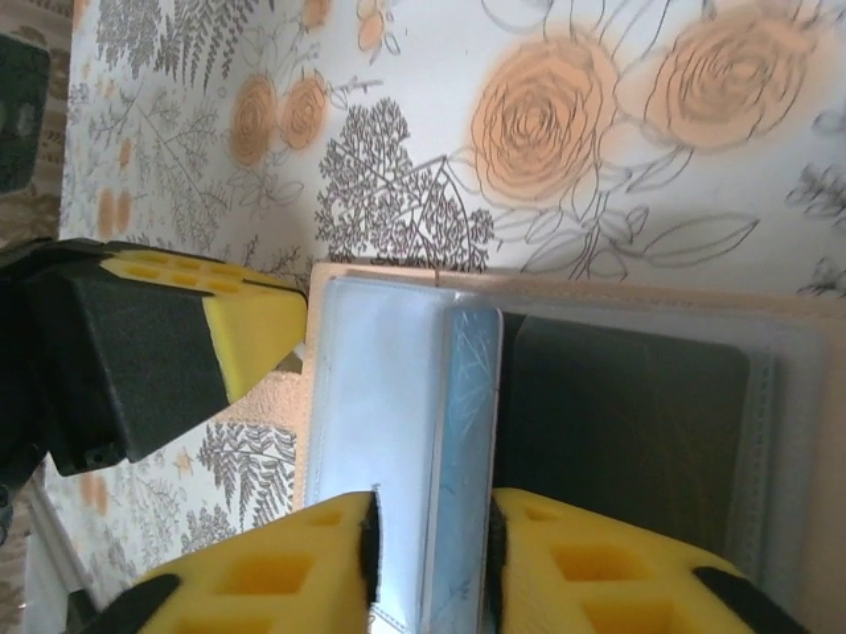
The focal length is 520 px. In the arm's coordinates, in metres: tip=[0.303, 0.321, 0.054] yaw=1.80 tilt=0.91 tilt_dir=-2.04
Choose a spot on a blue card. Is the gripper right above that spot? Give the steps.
Blue card: pixel (464, 424)
Going straight down, the gripper lands at: (524, 484)
Offset right in the picture ≈ 0.004 m
Offset up in the picture ≈ 0.016 m
Picture right, in the arm's axes = (cos(yaw), sin(yaw)) = (cos(1.80), sin(1.80)) = (-0.227, 0.974)
Picture up, in the arm's axes = (-sin(yaw), cos(yaw)) = (-0.974, -0.227)
Move = offset right × picture right + offset up × picture up = 0.004 × (-0.227, 0.974) + 0.016 × (-0.974, -0.227) = (-0.016, 0.000) m
Goal = tip + move = (0.303, 0.321) + (-0.016, 0.000) = (0.287, 0.321) m
Length of the move = √((-0.016)² + 0.000²) = 0.016 m
Lined up (within 0.02 m)? 0.016 < 0.02, so yes
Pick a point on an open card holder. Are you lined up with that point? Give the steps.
Open card holder: pixel (595, 293)
Going straight down, the gripper lands at: (524, 484)
Offset right in the picture ≈ 0.015 m
Offset up in the picture ≈ 0.042 m
Picture right, in the arm's axes = (cos(yaw), sin(yaw)) = (cos(1.80), sin(1.80)) = (-0.227, 0.974)
Picture up, in the arm's axes = (-sin(yaw), cos(yaw)) = (-0.974, -0.227)
Move = offset right × picture right + offset up × picture up = 0.015 × (-0.227, 0.974) + 0.042 × (-0.974, -0.227) = (-0.044, 0.005) m
Goal = tip + move = (0.303, 0.321) + (-0.044, 0.005) = (0.259, 0.326) m
Length of the move = √((-0.044)² + 0.005²) = 0.044 m
Lined up (within 0.02 m)? 0.044 ≥ 0.02, so no
